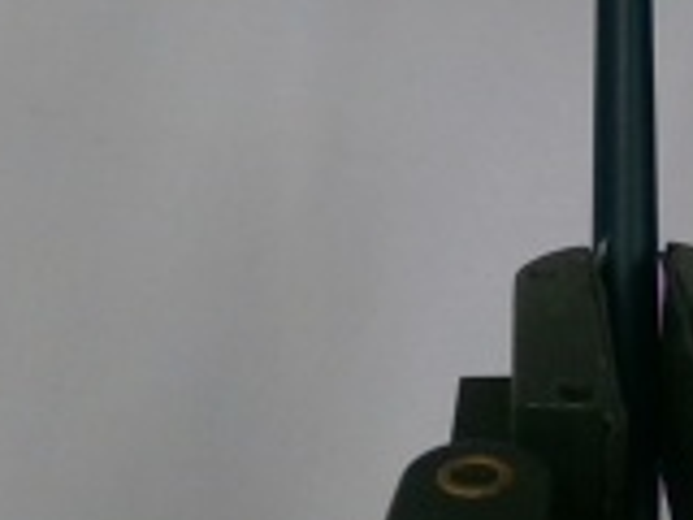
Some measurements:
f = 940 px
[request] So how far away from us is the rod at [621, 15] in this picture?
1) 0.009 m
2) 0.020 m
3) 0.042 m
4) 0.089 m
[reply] 4
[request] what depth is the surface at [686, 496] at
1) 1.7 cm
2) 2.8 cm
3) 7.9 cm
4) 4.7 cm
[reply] 3
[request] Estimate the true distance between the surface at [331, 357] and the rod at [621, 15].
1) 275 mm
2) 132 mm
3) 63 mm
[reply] 2
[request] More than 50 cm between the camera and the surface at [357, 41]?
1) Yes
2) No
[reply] 2
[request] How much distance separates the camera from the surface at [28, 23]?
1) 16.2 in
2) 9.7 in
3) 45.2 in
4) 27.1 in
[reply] 2
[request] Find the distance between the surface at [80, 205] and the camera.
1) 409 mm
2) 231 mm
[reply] 2
